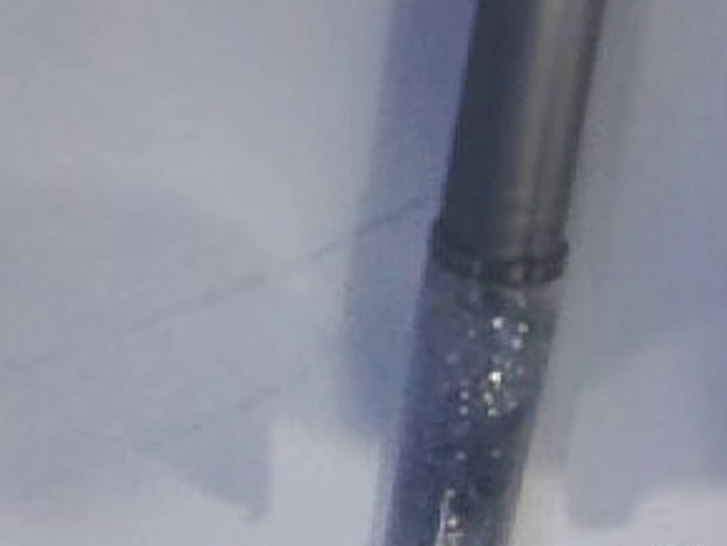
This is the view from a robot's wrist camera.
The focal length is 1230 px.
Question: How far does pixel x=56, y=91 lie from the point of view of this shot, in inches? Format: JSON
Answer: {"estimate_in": 5.3}

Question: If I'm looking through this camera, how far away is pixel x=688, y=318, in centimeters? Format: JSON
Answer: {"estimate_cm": 13.0}

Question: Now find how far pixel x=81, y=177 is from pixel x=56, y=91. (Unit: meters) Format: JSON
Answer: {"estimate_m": 0.009}

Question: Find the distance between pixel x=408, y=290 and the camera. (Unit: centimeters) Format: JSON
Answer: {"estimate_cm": 13.5}

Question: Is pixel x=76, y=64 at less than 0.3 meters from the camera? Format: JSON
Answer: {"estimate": true}

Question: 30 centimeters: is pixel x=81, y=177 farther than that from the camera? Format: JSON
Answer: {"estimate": false}

